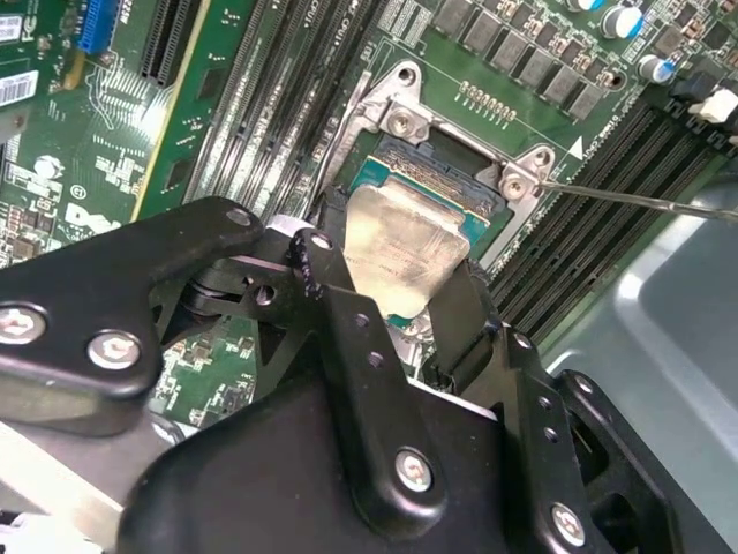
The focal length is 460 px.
**The cpu located at (398, 245) — depth in inches? Leave out the unit.**
5.8

**Estimate the distance that separates the cpu located at (398, 245) and point (162, 275). [inches] Leave out the unit.**
3.2

**how far point (554, 404) from point (634, 134)
[inches] Leave out the unit.**
4.3

